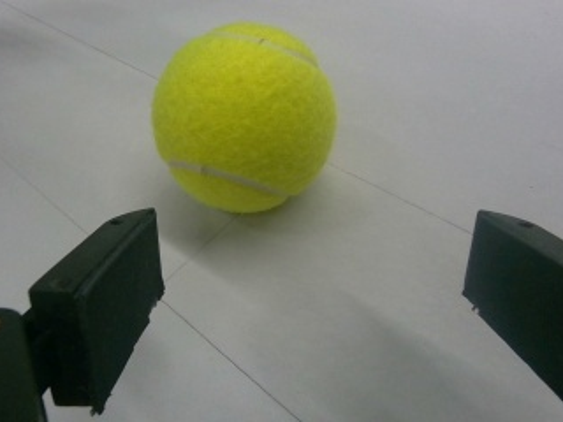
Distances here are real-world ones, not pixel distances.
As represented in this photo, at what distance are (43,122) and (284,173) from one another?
6.14 inches

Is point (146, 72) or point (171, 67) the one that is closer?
point (171, 67)

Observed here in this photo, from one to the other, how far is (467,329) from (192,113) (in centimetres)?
11.2

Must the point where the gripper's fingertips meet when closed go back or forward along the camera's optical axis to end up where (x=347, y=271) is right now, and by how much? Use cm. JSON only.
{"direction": "forward", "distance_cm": 2.8}

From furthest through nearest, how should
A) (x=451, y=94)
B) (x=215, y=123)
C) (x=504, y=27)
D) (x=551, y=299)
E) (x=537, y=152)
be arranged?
(x=504, y=27) → (x=451, y=94) → (x=537, y=152) → (x=215, y=123) → (x=551, y=299)

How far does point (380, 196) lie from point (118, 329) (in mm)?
119

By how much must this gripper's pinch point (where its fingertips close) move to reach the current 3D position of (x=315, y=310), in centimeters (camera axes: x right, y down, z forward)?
(0.4, 2.8, 1.9)

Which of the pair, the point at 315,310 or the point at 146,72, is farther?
the point at 146,72

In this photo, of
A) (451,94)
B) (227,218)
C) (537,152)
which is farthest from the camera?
(451,94)

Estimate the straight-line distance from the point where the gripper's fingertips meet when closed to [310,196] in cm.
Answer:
5.3

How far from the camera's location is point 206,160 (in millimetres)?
119

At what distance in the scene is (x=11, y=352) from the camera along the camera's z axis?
0.055m

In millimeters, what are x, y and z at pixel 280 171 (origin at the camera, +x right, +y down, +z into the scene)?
(0, -12, 118)

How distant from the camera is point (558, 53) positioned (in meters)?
0.236

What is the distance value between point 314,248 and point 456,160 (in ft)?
0.272

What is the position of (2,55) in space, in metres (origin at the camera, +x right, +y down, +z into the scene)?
(-0.185, -0.103, 0.249)

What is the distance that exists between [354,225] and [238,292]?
0.175ft

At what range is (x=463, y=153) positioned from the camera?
0.587 ft

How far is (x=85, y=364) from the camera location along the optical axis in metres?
0.065

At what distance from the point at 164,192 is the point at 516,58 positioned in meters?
0.222

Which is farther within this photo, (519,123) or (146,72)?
(146,72)

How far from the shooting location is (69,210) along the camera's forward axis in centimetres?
16.2

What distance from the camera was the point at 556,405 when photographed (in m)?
0.111

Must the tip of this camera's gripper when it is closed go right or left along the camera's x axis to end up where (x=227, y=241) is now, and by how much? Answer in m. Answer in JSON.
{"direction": "left", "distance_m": 0.029}

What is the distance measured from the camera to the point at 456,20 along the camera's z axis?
26.8cm

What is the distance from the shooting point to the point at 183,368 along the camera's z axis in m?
0.119

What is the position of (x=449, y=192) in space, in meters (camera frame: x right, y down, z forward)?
(0.072, -0.008, 0.164)
